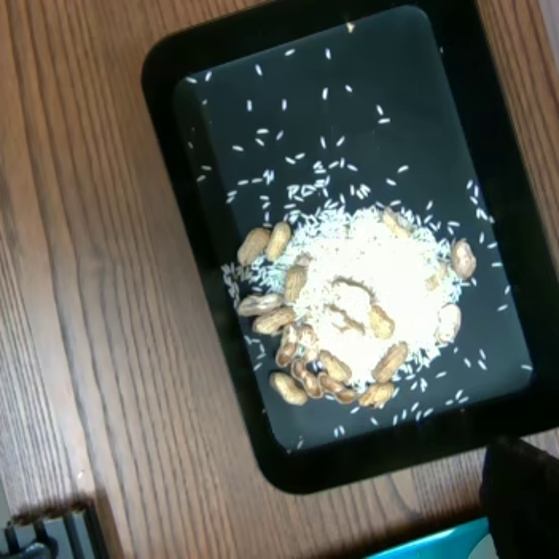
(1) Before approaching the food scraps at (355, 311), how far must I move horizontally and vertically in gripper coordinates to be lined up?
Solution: 7.0 cm to the right / 8.4 cm down
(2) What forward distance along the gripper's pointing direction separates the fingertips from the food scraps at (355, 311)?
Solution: 19.7 cm
